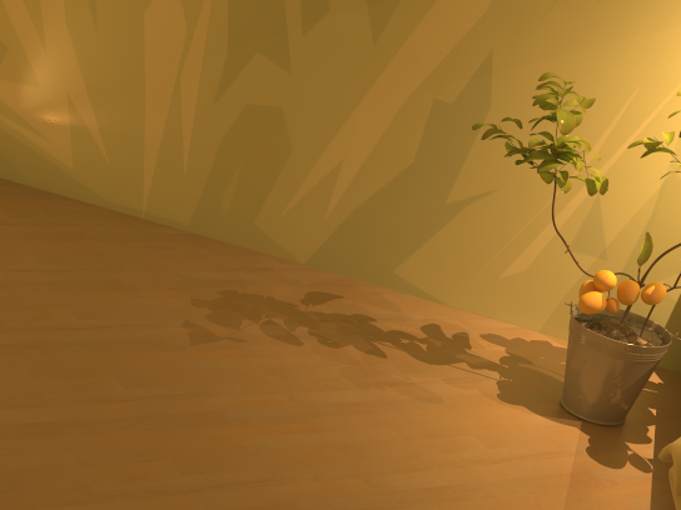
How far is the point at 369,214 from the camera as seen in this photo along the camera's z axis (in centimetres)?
356

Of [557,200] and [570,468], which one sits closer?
[570,468]

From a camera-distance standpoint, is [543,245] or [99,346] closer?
[99,346]

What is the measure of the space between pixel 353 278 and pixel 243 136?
1.90ft

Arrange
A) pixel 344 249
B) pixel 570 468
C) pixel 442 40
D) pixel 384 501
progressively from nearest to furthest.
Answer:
1. pixel 384 501
2. pixel 570 468
3. pixel 442 40
4. pixel 344 249

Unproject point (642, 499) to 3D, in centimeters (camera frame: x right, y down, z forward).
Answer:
(70, 57, 262)

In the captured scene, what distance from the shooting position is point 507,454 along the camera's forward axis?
106 inches

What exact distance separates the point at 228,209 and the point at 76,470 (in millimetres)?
1591

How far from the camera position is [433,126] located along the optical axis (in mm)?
3428

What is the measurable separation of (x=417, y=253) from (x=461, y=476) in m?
1.13

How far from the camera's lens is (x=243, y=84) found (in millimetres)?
3555

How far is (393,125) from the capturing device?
3460 mm

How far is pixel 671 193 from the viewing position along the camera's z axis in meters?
3.29

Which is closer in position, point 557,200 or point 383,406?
point 383,406

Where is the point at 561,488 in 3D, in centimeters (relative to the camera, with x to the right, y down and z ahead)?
(51, 54, 258)

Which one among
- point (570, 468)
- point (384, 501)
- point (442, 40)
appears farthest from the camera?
point (442, 40)

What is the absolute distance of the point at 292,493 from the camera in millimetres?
2313

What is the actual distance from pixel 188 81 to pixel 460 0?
897 mm

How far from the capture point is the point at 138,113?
368 centimetres

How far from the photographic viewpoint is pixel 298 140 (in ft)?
11.7

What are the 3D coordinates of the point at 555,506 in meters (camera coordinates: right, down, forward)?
(0.48, 0.56, 2.50)

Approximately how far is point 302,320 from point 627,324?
89cm

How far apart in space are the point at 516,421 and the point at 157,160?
5.07 ft
